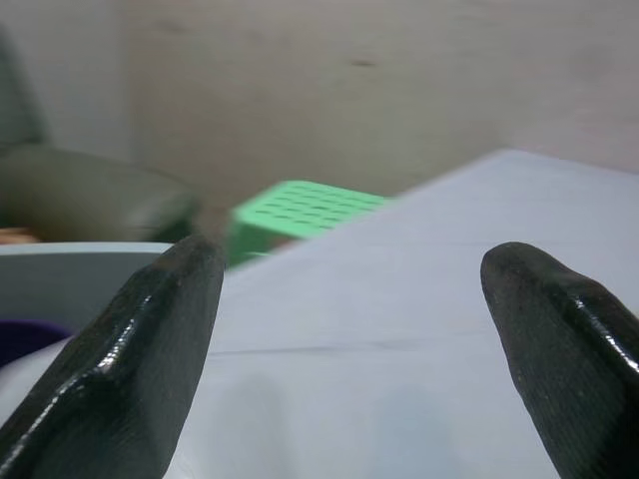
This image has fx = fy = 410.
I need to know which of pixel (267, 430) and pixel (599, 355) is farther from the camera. Pixel (267, 430).
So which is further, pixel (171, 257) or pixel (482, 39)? Pixel (482, 39).
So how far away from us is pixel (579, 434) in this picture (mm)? 66 mm.
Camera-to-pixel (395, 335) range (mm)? 209 mm.
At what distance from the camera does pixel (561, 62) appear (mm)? 801 mm.
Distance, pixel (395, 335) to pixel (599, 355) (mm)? 151 mm.
